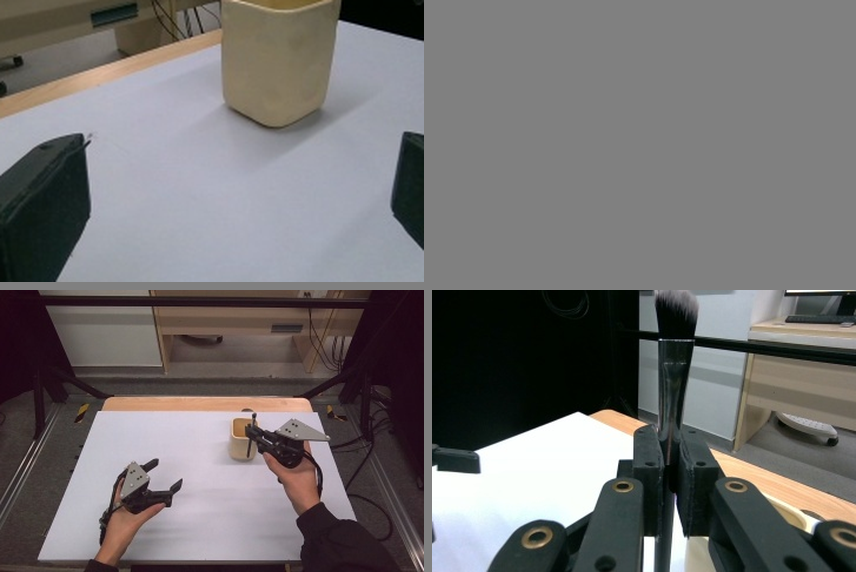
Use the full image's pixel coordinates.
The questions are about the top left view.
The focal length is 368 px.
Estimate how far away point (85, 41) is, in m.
2.33
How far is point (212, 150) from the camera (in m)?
0.31
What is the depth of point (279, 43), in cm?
28.4
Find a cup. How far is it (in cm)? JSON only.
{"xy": [279, 53], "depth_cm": 28.8}
